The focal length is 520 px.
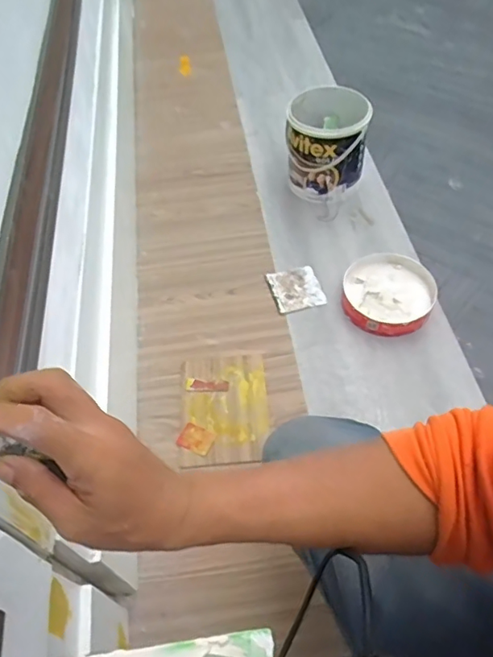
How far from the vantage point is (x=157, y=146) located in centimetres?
137.4

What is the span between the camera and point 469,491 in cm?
33.6

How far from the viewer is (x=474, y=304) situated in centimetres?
99.7

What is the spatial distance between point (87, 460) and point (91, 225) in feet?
2.063

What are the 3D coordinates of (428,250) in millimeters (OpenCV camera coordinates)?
(389, -166, 1108)

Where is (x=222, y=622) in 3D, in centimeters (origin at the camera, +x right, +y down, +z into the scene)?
(-3.3, 41.2, 72.8)

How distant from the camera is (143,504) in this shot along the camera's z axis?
328 mm

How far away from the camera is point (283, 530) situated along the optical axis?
1.171 feet

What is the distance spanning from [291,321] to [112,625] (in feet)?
1.921

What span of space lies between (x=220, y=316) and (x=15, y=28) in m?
0.574

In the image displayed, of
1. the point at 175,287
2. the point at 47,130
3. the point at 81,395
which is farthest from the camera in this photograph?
the point at 175,287

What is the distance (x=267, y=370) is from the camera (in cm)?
95.6

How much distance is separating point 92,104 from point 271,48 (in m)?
0.946

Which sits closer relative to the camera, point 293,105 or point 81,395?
point 81,395

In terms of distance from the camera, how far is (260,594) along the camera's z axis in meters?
0.748

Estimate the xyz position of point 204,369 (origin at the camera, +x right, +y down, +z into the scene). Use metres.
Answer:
(-0.078, 0.077, 0.958)

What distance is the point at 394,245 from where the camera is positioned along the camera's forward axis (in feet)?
3.726

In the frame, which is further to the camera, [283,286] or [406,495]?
[283,286]

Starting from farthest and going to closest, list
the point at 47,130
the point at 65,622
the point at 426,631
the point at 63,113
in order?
the point at 63,113
the point at 47,130
the point at 65,622
the point at 426,631

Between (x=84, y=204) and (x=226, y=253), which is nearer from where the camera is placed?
(x=84, y=204)

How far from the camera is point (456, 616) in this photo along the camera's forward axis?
43.9 centimetres

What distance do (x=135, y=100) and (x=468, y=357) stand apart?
1.197 meters

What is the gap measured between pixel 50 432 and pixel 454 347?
2.711ft
